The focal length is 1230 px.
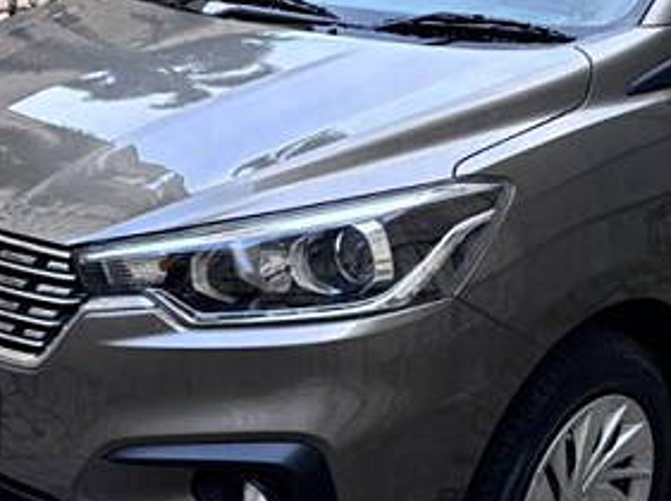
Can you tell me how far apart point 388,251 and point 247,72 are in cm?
65

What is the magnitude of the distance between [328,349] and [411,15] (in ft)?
3.44

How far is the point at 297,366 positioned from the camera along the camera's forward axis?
6.59 feet

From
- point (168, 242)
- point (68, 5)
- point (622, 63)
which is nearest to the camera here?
point (168, 242)

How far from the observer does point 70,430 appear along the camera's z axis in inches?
84.6

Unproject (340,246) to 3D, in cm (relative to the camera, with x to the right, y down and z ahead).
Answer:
(1, -1, 206)

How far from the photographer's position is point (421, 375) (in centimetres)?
207

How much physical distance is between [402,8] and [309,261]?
3.20ft

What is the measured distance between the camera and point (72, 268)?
6.94ft

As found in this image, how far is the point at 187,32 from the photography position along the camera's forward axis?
9.40ft

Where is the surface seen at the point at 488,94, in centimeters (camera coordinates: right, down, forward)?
(29, -30, 230)

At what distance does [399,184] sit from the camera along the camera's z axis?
2.11 metres

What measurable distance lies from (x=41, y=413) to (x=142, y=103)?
0.64 meters

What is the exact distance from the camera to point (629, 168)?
239 cm

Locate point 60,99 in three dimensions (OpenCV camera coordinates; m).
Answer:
(-0.55, -0.31, 2.54)

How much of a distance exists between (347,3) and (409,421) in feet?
3.97

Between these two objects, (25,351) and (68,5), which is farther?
(68,5)

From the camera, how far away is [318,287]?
2.06m

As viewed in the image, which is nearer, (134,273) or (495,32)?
(134,273)

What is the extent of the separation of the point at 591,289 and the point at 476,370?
33cm

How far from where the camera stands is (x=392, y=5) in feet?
9.33

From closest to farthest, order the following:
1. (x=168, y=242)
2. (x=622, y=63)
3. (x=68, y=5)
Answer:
(x=168, y=242), (x=622, y=63), (x=68, y=5)

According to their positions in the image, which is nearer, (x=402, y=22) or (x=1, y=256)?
(x=1, y=256)
